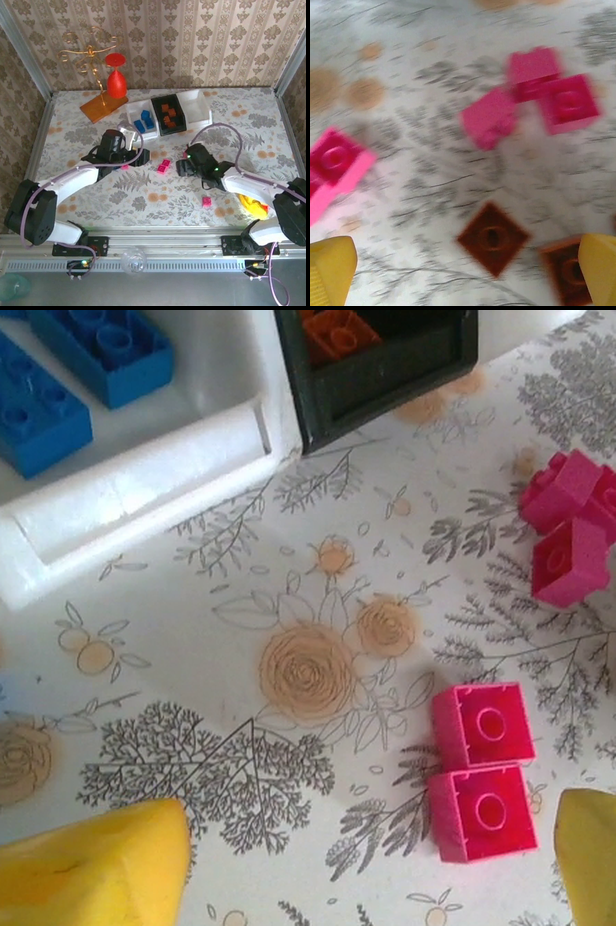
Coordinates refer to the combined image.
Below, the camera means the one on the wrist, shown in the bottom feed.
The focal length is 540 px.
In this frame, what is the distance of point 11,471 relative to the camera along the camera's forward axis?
21.3cm

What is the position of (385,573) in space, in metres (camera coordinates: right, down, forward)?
(0.035, -0.020, 0.243)

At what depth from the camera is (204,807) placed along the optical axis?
0.188 meters

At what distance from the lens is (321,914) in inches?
7.24

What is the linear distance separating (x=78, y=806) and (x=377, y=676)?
0.118 meters

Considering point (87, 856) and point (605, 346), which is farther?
point (605, 346)

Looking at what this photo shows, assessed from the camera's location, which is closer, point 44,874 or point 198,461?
point 44,874

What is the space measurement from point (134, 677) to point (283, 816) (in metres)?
0.073

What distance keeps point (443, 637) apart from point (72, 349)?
0.628 ft

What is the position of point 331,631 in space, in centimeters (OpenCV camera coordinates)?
(1.0, 0.6, 22.5)

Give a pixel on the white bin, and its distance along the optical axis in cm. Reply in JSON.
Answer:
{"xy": [137, 472], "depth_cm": 18.1}

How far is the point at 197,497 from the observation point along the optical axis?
0.643 feet

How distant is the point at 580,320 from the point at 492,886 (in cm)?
37.9

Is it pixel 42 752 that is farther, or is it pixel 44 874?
pixel 42 752

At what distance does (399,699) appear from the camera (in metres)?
0.222

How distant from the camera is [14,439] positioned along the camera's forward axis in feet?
0.653

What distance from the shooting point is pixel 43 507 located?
167 mm

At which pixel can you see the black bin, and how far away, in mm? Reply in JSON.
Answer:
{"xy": [385, 377], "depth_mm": 237}

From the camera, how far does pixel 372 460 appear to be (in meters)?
0.267
